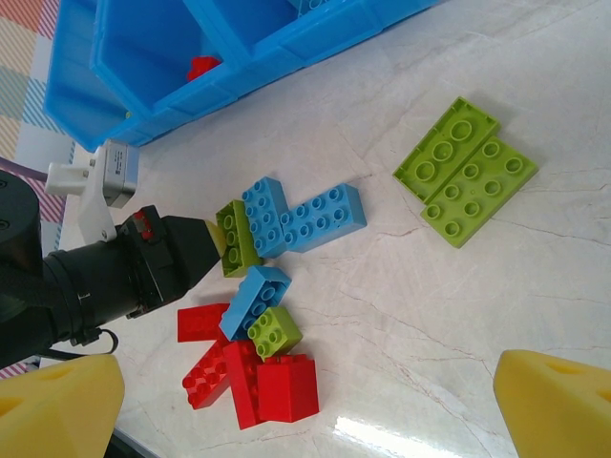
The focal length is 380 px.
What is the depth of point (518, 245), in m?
0.211
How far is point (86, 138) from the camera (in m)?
0.488
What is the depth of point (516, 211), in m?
0.215
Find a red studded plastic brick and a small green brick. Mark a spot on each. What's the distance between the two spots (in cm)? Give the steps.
Red studded plastic brick: at (287, 377), depth ≈ 26.2 cm
Small green brick: at (274, 333), depth ≈ 28.6 cm
Gap across the image ≈ 2.7 cm
Depth gap = 28.6 - 26.2 = 2.4 cm
Distance = √(gap across the image² + depth gap²) = √(2.7² + 2.4²) = 3.6 cm
